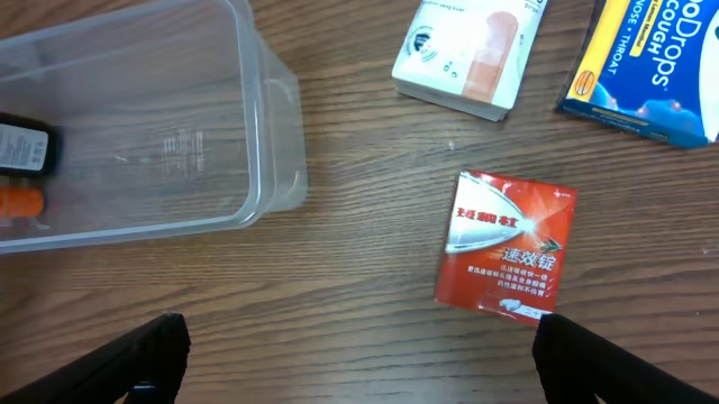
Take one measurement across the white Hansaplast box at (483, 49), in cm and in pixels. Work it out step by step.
Real size ~ 7.5 cm
Edges: (410, 25), (526, 63)
Apparent size = sqrt((526 - 410)**2 + (63 - 25)**2) = 122 px
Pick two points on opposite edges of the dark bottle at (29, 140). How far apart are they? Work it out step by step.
Real size ~ 5.0 cm
Edges: (29, 119), (29, 176)
Apparent size = 176 - 119 = 57 px
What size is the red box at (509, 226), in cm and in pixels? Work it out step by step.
Real size ~ 8.4 cm
Edges: (493, 311), (519, 180)
Apparent size = sqrt((519 - 493)**2 + (311 - 180)**2) = 134 px
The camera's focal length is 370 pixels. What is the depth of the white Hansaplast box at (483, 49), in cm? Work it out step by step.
Distance from the camera = focal length * real size / apparent size = 370 * 7.5 / 122 = 22.7 cm
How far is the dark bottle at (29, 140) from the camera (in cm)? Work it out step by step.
Distance from the camera = focal length * real size / apparent size = 370 * 5.0 / 57 = 32.5 cm
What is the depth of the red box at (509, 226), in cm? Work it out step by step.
Distance from the camera = focal length * real size / apparent size = 370 * 8.4 / 134 = 23.2 cm
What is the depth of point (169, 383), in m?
0.088
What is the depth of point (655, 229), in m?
0.232
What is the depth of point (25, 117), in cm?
31.9
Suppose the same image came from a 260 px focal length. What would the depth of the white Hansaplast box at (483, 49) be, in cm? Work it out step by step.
Distance from the camera = focal length * real size / apparent size = 260 * 7.5 / 122 = 16.0 cm
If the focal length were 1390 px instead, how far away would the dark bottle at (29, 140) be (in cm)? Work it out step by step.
Distance from the camera = focal length * real size / apparent size = 1390 * 5.0 / 57 = 121.9 cm
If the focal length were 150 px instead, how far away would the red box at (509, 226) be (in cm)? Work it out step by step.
Distance from the camera = focal length * real size / apparent size = 150 * 8.4 / 134 = 9.4 cm
